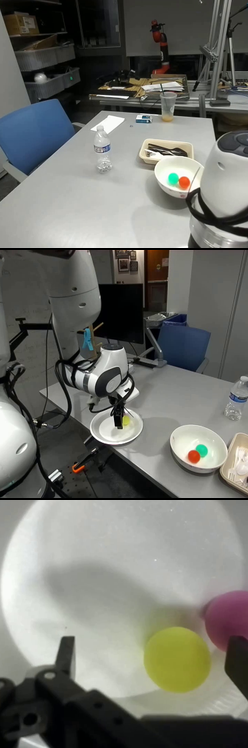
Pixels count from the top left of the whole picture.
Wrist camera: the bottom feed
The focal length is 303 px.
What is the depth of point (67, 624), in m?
0.196
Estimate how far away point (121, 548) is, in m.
0.183
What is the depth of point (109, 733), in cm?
8.1
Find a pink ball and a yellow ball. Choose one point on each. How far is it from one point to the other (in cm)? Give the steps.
Pink ball: at (244, 619), depth ≈ 17.7 cm
Yellow ball: at (177, 659), depth ≈ 18.1 cm
Difference across the image ≈ 4.5 cm
Depth difference = 18.1 − 17.7 = 0.4 cm
Total distance = √(difference across the image² + depth difference²) = √(4.5² + 0.4²) = 4.5 cm
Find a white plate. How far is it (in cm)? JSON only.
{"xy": [115, 525], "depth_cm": 17.7}
